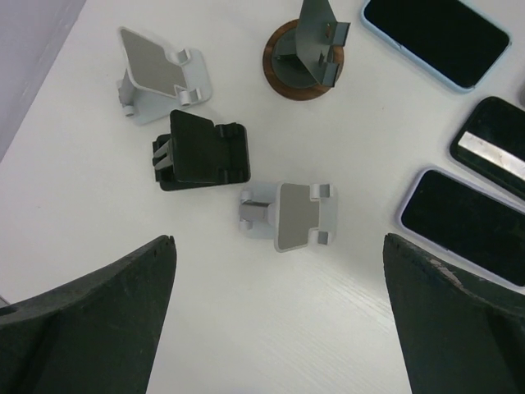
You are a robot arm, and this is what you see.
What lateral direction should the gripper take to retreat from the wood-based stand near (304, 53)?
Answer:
left
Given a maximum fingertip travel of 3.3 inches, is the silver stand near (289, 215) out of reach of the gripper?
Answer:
yes
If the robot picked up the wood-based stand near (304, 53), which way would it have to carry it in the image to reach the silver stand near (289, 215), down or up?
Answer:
down
